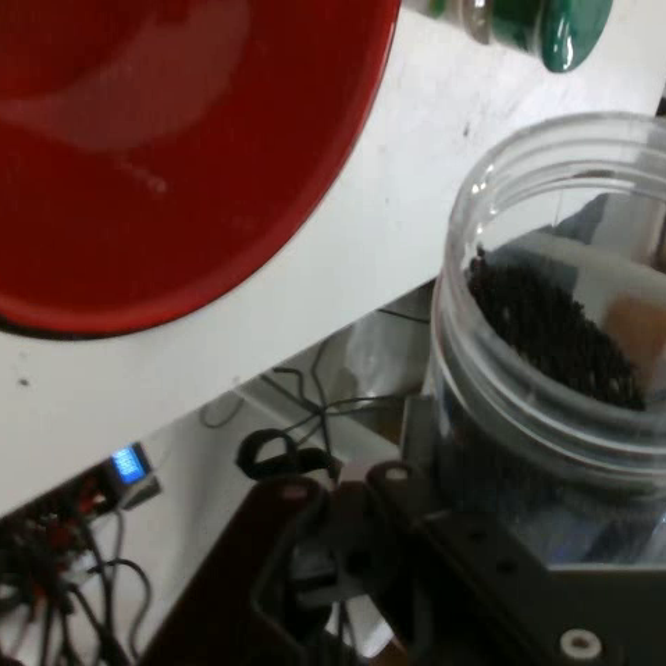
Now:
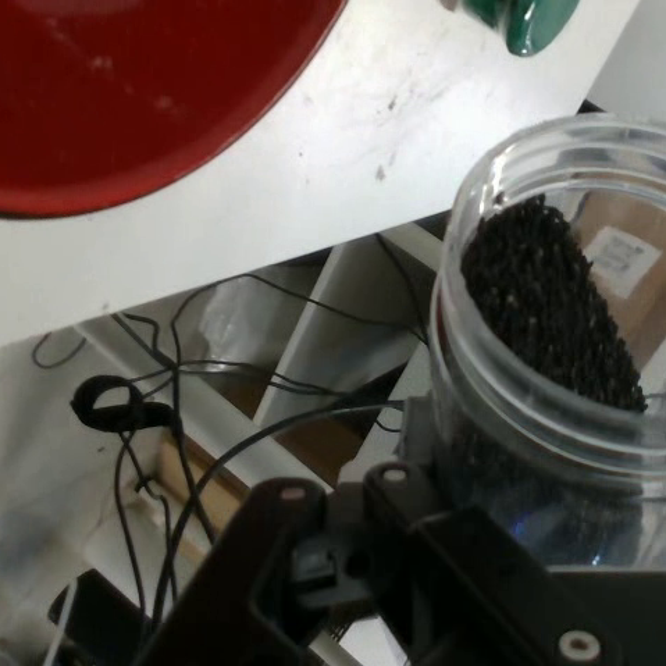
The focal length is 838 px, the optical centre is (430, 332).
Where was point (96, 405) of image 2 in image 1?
[258, 459]
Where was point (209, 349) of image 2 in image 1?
[357, 384]
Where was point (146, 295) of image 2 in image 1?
[270, 361]
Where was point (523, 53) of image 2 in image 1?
[564, 69]
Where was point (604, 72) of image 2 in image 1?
out of view
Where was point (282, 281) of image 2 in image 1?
[412, 310]
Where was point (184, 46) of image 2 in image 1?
[248, 141]
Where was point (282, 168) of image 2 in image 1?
[372, 217]
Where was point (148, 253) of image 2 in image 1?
[263, 324]
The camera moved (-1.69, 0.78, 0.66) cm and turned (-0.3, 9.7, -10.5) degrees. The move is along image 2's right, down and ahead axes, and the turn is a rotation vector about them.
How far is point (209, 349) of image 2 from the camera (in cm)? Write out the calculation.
In image 1: (357, 384)
Lens distortion: small
Without the rotation = (357, 384) rotated by (0.3, -9.7, 10.5) degrees = (203, 353)
Parallax in x = 203 - 209 = -6 px, too small to triangulate
Depth ≈ 157.1 cm
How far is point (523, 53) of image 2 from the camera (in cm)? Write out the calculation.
In image 1: (564, 69)
Lens distortion: small
Without the rotation = (564, 69) rotated by (0.3, -9.7, 10.5) degrees = (467, 84)
Parallax in x = 467 - 523 = -56 px
Pixels from centre = 467 - 430 = 37 px
Depth = (focal length · move right - pixels from centre · move ahead) / parallax = (838 · (-1.69) - 37 · 0.66) / (-56) = (-1416.22 - 24.42) / (-56) = -1440.64 / (-56) = 25.7 cm
